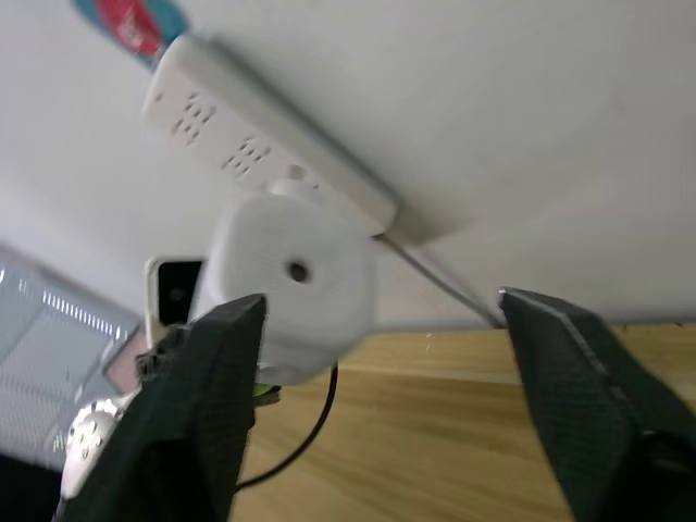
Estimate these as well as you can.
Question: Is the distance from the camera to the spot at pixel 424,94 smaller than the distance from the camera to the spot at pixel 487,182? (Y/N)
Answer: Y

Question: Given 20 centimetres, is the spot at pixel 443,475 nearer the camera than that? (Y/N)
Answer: N

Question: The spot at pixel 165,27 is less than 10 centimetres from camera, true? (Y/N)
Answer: N

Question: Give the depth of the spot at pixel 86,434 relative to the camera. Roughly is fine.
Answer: 30 centimetres

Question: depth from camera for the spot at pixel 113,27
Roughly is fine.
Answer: 30 centimetres

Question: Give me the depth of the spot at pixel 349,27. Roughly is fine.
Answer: 23 centimetres

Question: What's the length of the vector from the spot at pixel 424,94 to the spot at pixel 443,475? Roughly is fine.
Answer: 31 centimetres

